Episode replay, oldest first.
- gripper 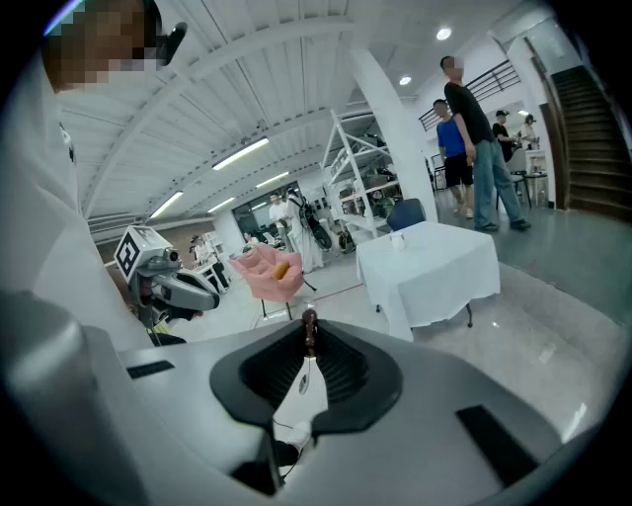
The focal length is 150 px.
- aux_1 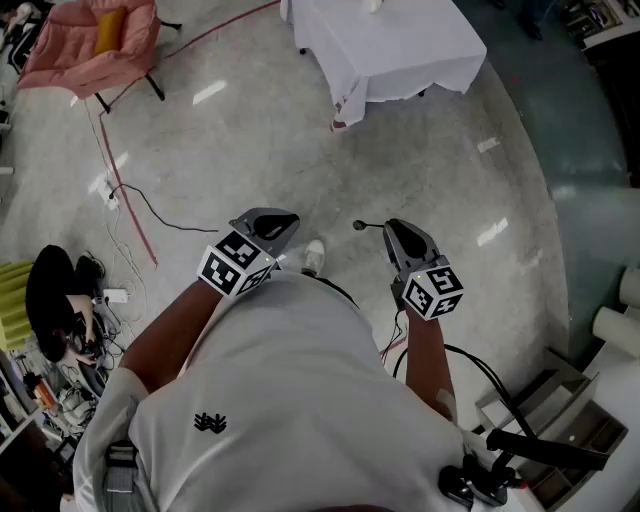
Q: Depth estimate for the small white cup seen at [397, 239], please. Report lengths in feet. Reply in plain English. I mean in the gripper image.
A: The scene depth at the small white cup seen at [397, 239] is 2.5 ft.
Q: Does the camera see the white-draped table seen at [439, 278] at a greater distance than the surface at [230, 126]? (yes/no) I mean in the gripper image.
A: No
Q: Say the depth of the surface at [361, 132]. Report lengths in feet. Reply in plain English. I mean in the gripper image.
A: Relative to the camera, the surface at [361, 132] sits at a depth of 6.0 ft.
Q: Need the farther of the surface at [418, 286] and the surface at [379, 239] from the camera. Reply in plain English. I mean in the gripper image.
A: Of the surface at [418, 286] and the surface at [379, 239], the camera is farther from the surface at [379, 239].
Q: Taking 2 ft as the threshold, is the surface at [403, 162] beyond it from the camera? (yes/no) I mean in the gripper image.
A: Yes
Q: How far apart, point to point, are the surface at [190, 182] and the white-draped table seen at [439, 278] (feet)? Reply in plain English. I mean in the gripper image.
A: The direct distance between the surface at [190, 182] and the white-draped table seen at [439, 278] works out to 14.1 ft.
